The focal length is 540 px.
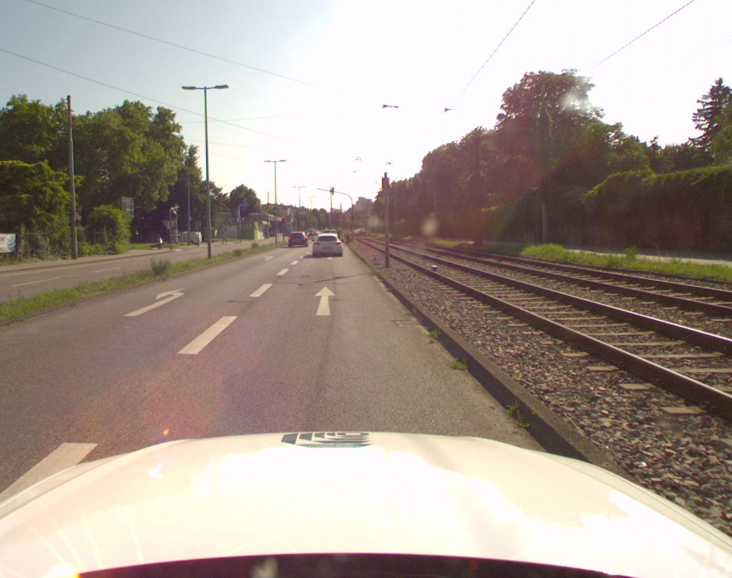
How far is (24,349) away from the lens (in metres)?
6.98

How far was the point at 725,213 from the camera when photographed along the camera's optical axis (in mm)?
21393

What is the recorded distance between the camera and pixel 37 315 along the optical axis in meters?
9.47

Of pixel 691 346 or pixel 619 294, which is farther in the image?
pixel 619 294

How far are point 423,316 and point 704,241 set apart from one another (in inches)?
719

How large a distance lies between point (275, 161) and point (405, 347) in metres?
49.0

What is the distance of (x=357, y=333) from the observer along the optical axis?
803 cm

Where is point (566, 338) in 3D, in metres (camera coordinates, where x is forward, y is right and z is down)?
(7.17, 2.49, 0.58)

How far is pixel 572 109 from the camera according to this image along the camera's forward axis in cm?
4399

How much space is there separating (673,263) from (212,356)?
14.5 meters

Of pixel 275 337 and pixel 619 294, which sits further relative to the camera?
pixel 619 294

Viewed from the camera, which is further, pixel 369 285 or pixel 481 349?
pixel 369 285

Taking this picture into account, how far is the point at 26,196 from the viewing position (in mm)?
28580

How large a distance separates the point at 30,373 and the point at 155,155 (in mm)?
73560

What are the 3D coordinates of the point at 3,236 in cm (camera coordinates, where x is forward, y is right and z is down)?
(2739, -1992, -277)

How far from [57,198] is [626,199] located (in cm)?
3231

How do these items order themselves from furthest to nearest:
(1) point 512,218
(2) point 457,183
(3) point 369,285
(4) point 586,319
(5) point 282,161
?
(2) point 457,183, (5) point 282,161, (1) point 512,218, (3) point 369,285, (4) point 586,319

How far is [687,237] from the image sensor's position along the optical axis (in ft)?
77.5

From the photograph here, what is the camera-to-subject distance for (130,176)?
6716 centimetres

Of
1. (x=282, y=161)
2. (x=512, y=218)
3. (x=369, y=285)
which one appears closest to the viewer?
(x=369, y=285)

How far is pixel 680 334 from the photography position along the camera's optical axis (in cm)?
754

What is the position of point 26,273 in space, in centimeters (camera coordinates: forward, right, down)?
(2342, -1576, -68)

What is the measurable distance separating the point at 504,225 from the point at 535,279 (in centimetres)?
3162
